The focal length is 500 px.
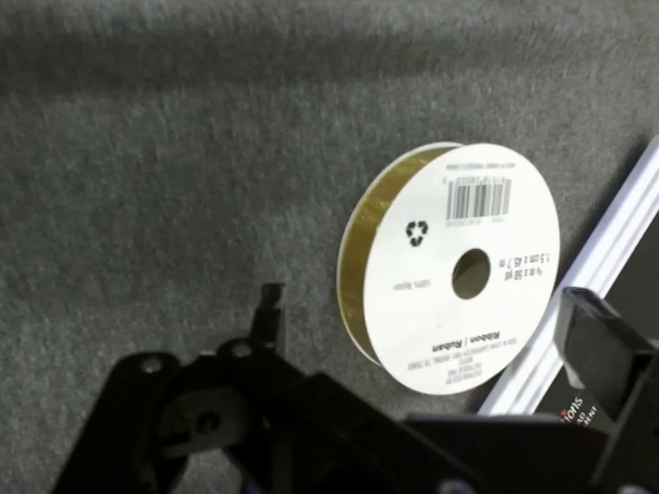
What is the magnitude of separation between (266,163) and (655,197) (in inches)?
8.53

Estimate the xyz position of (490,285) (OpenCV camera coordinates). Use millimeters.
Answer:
(65, 16, 204)

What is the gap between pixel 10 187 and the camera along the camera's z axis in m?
0.135

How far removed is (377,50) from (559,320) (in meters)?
0.112

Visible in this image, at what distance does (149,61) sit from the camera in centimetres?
14.5

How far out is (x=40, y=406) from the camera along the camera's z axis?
0.149 metres

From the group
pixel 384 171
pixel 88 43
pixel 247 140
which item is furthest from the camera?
pixel 384 171

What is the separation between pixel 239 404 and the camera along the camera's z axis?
11.0 cm

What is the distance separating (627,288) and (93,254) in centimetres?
26.0

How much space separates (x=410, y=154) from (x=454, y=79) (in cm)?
3.6

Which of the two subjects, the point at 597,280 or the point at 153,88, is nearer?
the point at 153,88

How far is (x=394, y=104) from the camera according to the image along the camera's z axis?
0.621 ft

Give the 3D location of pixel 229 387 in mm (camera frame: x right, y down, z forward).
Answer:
(-21, 30, 108)

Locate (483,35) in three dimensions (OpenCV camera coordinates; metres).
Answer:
(0.062, -0.086, 0.203)

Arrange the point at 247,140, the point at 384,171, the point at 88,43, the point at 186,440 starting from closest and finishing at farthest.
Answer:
1. the point at 186,440
2. the point at 88,43
3. the point at 247,140
4. the point at 384,171

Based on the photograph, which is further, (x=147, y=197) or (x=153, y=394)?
(x=147, y=197)

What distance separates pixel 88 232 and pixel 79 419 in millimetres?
59

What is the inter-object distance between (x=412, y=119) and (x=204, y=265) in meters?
0.096

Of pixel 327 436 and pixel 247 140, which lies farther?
pixel 247 140

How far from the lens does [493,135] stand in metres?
0.218

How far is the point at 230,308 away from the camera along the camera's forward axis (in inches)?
6.82

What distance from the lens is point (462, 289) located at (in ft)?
0.642

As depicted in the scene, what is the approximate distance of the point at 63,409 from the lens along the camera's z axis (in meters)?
0.153
